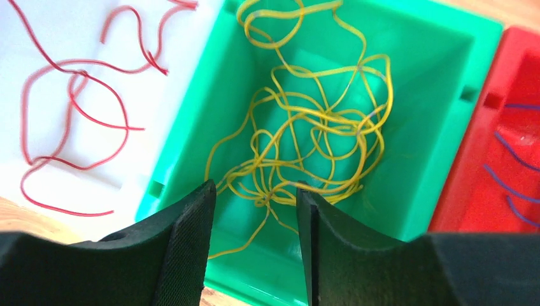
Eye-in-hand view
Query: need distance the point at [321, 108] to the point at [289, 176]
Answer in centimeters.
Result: roughly 5.3 centimeters
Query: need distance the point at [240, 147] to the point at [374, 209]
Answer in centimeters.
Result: roughly 9.6 centimeters
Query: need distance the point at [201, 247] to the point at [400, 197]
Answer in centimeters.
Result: roughly 9.2 centimeters
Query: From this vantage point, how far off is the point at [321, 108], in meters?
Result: 0.192 meters.
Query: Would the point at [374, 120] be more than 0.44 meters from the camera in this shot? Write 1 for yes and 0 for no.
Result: 0
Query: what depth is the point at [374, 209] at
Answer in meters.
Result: The point at [374, 209] sits about 0.146 meters away.
